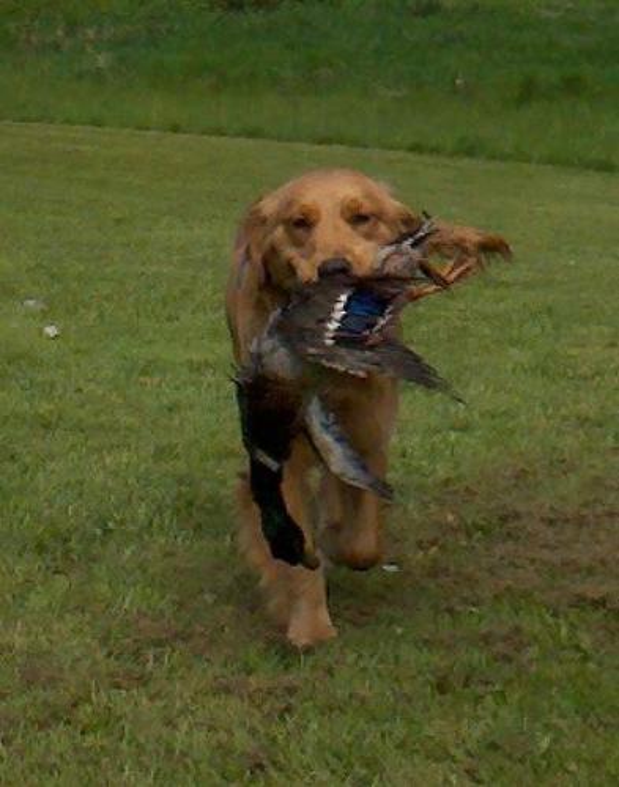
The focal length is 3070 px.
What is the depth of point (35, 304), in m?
16.475
